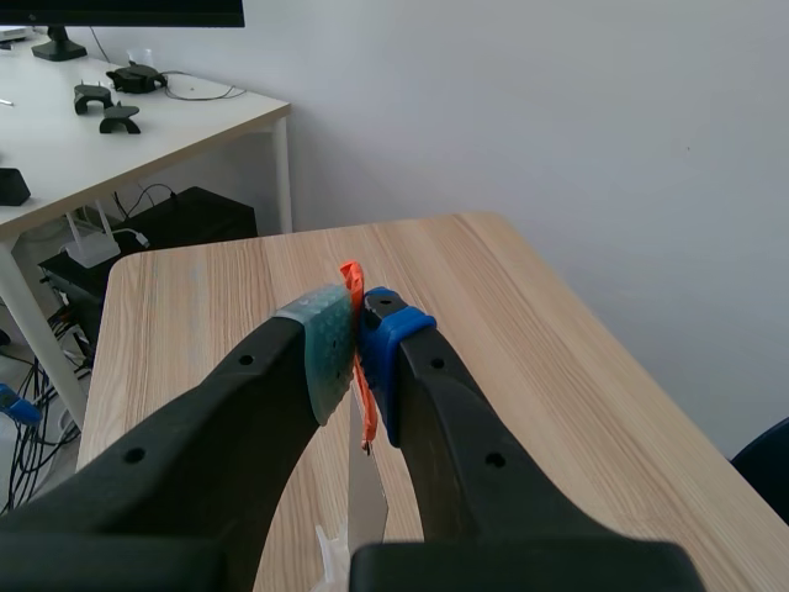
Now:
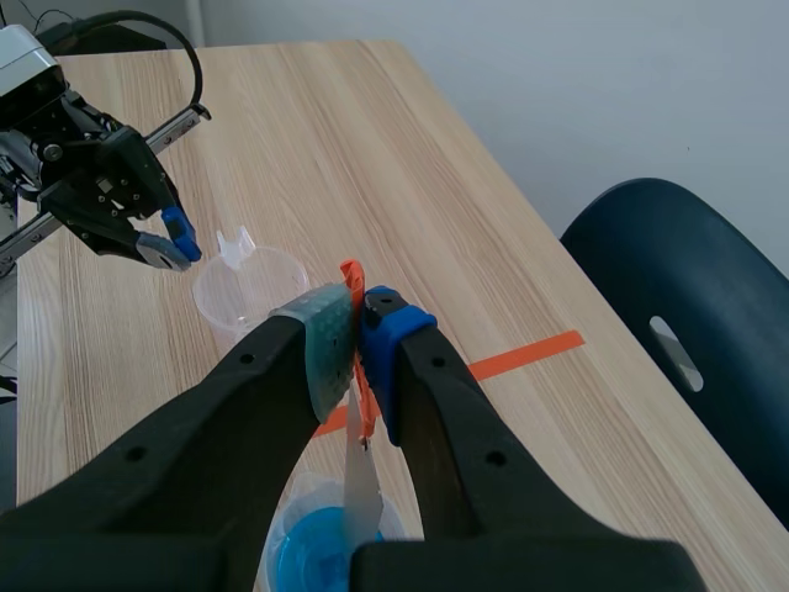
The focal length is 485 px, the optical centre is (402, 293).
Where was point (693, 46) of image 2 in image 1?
out of view
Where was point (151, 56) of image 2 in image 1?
[242, 245]
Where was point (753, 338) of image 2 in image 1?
out of view
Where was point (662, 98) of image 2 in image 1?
out of view
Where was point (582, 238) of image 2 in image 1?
[765, 466]
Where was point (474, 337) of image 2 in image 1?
out of view
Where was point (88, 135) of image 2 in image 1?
hidden
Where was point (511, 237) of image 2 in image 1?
[682, 480]
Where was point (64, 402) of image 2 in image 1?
out of view
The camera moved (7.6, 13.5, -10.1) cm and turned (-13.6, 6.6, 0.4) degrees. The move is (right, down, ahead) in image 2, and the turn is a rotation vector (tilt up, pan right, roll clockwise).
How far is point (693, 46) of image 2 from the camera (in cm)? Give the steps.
Same point in image 1: out of view, so can't triangulate
Depth ≈ 84.7 cm
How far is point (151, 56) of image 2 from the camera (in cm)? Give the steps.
Same point in image 1: (242, 245)
Lens distortion: small
Without the rotation = (242, 245) rotated by (13.6, -6.6, -0.4) degrees = (165, 120)
Shift in y = 120 − 56 = 64 px
Pixels from centre = 120 − 293 = -173 px
Depth = (focal length × move down − pixels from centre × move ahead) / shift = (485 × 13.5 − (-173) × (-10.1)) / 64 = (6547.5 − 1747.3) / 64 = 4800.2 / 64 = 75.0 cm
